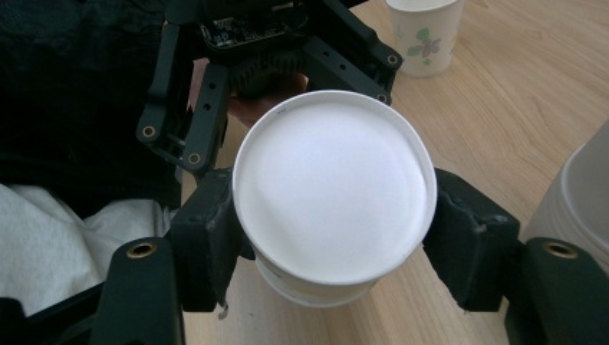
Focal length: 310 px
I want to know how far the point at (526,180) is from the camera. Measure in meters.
The camera is 0.236 meters from the point at (526,180).

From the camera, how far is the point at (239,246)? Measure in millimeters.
I'd say 91 millimeters.

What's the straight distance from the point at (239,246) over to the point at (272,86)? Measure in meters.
Close to 0.123 meters.

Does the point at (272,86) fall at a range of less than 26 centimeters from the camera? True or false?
True

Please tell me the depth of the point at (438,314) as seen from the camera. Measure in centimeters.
20.2 centimeters or so.

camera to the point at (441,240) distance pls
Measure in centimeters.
The camera is 8.5 centimeters from the point at (441,240).

